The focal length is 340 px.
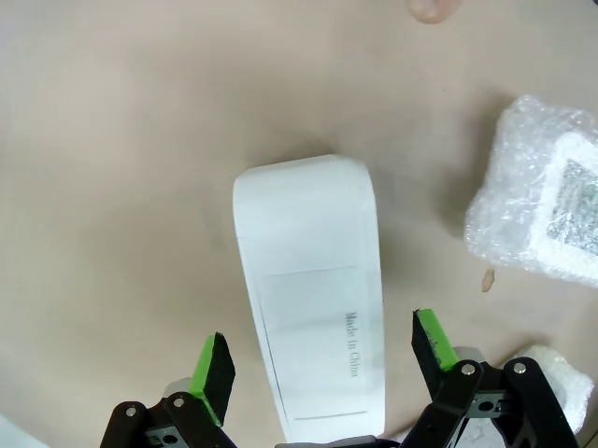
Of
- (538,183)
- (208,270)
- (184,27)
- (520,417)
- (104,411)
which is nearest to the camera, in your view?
(520,417)

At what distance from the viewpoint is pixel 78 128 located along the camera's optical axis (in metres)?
0.16

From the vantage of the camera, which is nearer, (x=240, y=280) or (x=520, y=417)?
(x=520, y=417)

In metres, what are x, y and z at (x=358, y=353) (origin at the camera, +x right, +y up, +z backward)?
(0.023, -0.047, -0.119)

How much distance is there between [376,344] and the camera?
0.12 m

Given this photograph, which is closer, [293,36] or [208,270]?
[293,36]

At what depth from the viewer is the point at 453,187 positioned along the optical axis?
0.17m

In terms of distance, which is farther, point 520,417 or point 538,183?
point 538,183

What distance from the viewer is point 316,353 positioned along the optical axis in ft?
0.39

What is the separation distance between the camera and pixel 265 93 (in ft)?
0.52

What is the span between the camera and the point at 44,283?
18.5cm

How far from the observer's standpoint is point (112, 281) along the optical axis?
18.5 centimetres

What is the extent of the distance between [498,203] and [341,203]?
0.09 meters

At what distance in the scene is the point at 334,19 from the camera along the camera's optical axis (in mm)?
147

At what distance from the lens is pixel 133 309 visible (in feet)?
0.63

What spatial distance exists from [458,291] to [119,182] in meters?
0.21

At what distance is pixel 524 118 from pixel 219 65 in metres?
0.15

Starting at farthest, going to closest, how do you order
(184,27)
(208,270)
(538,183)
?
(208,270), (184,27), (538,183)

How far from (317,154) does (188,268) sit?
0.10 meters

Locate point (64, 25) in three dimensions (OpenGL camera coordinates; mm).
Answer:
(-138, 119, -138)

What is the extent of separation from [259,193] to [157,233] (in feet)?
0.32

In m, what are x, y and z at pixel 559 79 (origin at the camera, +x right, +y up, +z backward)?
(0.168, 0.095, -0.155)

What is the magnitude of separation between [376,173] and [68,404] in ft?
1.02
